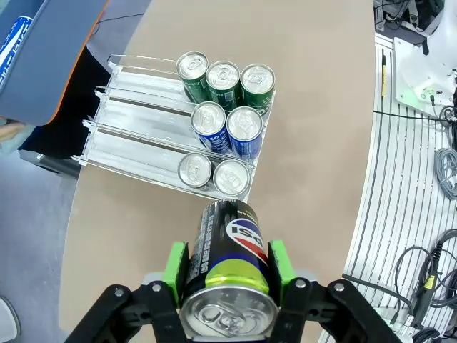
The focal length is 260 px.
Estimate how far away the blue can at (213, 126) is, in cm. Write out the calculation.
Real size ≈ 4.5 cm
Opposite edges: (194, 130), (225, 125)
Apparent size = √((225 - 194)² + (130 - 125)²) = 31 px
Distance = focal length · real size / apparent size = 260 · 4.5 / 31 = 37.7 cm
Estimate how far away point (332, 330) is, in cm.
9.5
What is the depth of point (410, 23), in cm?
134.3
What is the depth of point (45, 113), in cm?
25.6
